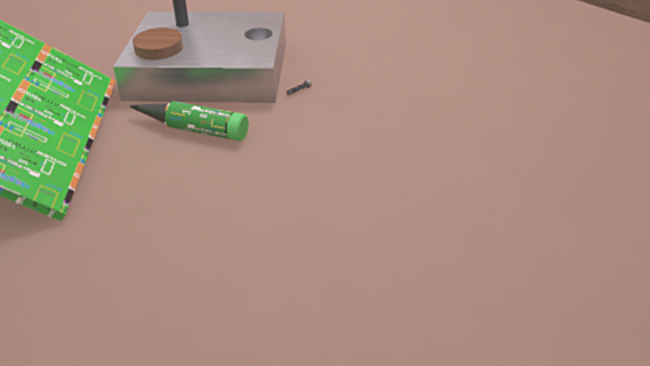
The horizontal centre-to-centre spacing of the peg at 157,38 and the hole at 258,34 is 7.9 cm.
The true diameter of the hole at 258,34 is 2.3 cm.
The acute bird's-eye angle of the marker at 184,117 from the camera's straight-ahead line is 72°.
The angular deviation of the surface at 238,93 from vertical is 0°.
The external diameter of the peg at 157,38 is 3.7 cm.
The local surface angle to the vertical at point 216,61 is 89°.
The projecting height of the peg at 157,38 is 0.9 cm.
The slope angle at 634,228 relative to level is 0°.
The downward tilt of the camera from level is 40°.
